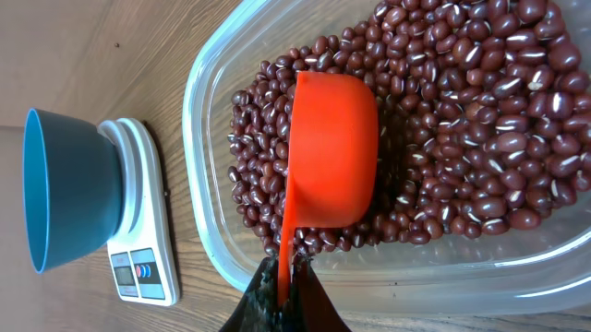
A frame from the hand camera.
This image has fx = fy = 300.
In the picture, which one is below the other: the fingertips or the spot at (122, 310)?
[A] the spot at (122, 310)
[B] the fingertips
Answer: [A]
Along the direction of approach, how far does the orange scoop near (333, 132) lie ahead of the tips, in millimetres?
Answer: 17 mm
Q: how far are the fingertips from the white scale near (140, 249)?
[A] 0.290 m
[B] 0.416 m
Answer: [A]
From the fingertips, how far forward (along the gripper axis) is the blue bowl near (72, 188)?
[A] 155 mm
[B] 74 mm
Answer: [A]
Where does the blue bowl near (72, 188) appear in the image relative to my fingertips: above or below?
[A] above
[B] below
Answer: [A]
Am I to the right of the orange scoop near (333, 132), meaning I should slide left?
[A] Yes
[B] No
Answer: [B]
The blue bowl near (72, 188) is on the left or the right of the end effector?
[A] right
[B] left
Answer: [B]
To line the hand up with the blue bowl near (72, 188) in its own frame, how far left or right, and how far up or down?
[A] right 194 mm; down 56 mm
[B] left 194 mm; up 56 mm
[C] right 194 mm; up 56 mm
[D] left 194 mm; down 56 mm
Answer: [D]
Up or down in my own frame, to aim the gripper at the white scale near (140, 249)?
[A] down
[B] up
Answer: [A]
